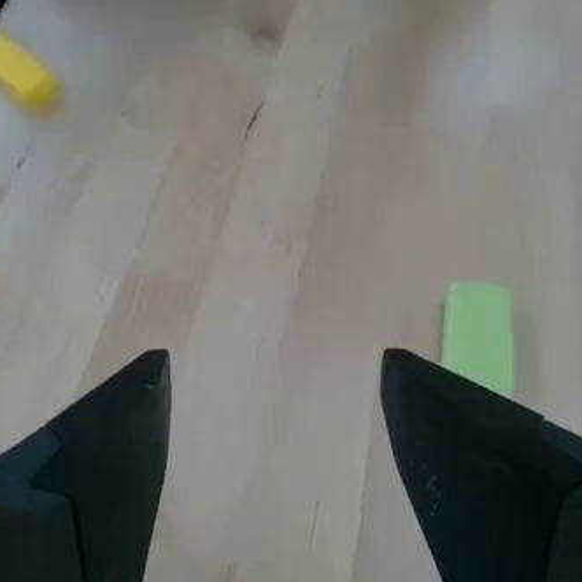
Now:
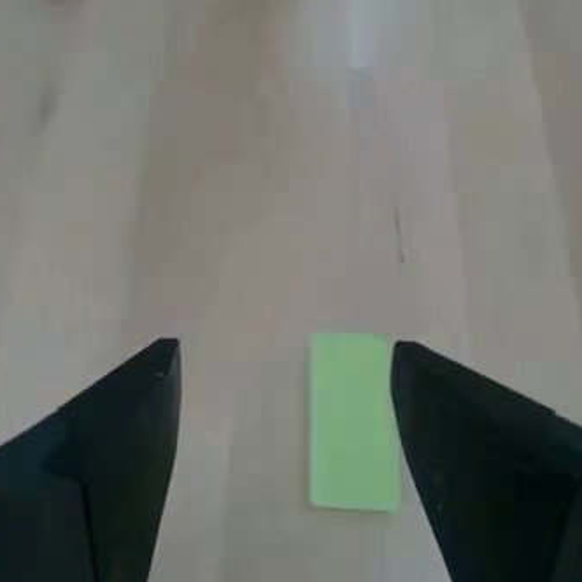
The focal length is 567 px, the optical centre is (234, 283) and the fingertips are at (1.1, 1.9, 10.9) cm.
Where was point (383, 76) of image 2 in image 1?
[521, 112]
